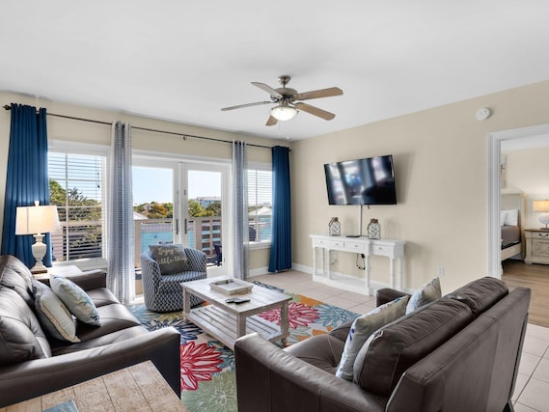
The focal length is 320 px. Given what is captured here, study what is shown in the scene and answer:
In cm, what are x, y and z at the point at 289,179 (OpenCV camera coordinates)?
(29, -50, 605)

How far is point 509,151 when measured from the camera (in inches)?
273

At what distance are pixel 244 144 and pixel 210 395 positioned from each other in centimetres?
390

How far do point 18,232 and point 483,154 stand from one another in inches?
195

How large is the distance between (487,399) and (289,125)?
4.12 meters

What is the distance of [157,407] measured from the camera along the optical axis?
1075 millimetres

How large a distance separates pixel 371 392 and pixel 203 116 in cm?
393

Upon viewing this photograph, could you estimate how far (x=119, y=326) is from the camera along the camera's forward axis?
2.22 m

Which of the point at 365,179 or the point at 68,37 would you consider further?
the point at 365,179

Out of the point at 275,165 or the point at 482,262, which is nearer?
the point at 482,262

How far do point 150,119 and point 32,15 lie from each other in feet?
7.65

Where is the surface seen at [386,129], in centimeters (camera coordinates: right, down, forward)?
(161, -110, 461)

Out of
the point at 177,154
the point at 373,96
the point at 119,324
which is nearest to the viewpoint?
the point at 119,324

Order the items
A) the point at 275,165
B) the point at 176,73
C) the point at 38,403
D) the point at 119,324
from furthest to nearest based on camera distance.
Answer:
the point at 275,165 > the point at 176,73 > the point at 119,324 > the point at 38,403

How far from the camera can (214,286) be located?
10.3 ft

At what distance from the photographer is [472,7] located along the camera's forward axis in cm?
203

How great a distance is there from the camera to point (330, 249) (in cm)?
505

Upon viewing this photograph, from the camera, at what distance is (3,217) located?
3282mm

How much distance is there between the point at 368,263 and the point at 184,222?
8.91 feet

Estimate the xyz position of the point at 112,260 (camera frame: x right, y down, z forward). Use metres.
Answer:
(-2.02, 0.68, 3.94)

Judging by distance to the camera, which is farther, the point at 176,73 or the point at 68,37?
the point at 176,73

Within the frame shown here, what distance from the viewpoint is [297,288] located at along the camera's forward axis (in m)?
4.77

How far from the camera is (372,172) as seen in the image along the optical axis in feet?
15.1
